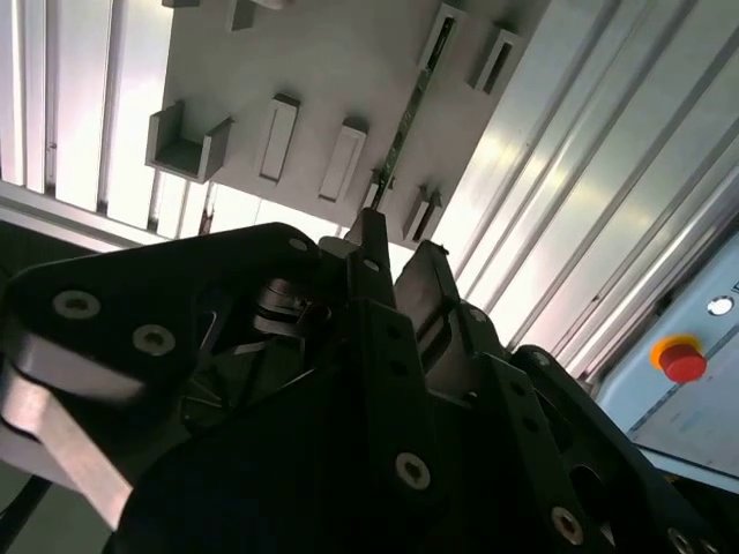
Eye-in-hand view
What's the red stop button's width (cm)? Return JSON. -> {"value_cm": 2.8}
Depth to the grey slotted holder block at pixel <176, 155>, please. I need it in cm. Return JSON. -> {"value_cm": 29.7}
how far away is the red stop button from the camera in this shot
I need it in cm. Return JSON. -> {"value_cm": 33.8}
